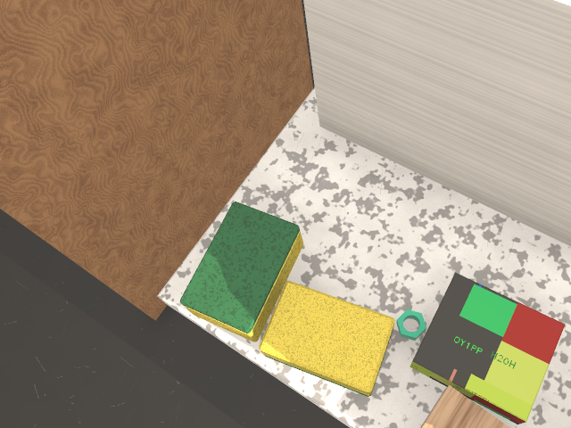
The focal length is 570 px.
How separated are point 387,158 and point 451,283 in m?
0.130

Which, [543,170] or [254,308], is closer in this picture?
[543,170]

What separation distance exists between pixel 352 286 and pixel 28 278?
109.6 cm

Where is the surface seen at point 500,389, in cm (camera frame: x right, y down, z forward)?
(14.5, 11.8, 37.9)

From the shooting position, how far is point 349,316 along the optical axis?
412 millimetres

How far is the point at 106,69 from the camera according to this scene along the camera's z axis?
0.760 metres

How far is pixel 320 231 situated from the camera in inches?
18.54

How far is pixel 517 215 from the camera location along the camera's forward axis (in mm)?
446

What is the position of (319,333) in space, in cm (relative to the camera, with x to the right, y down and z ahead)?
(2.5, 8.6, 40.9)

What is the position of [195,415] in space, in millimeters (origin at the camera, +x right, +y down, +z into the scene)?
(-180, 406, 1156)

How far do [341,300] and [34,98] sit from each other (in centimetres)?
47.5

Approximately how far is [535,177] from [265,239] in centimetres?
19.9

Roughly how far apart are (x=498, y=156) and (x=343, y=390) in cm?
20.2

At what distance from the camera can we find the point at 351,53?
1.294ft

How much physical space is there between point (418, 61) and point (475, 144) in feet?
0.263

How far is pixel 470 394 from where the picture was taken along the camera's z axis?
1.272 feet

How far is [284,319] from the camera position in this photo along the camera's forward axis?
417mm

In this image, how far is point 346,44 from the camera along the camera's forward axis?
38.9 cm

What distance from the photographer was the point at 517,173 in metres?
0.399
